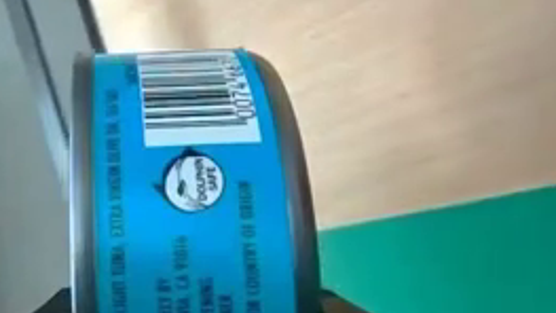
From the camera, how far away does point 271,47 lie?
191mm

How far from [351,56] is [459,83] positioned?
0.027m

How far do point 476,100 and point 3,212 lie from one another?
230.3 cm

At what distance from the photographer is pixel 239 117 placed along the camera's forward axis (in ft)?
0.323

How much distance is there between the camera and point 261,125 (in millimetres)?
98

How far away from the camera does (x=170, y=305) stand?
0.086 metres

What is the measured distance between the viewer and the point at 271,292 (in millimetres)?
90

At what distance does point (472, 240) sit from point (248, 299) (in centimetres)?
10.2

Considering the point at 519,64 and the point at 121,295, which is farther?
the point at 519,64

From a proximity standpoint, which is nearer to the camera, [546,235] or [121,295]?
[121,295]

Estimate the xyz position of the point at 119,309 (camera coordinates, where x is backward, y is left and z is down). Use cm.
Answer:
(-8.5, 2.0, 2.0)

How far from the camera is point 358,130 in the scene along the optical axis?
0.592ft

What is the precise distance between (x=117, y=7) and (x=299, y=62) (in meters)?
0.078

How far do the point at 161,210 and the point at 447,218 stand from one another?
10.7cm

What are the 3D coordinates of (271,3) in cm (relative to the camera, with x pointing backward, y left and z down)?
(-18.9, 0.3, -4.1)

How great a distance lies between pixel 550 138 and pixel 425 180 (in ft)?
0.093

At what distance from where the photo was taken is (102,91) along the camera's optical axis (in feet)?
0.325

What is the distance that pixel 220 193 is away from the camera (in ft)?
0.300

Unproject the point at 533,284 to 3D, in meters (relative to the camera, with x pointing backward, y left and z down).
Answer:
(-0.172, -0.058, 0.030)

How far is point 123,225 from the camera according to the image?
0.287 feet
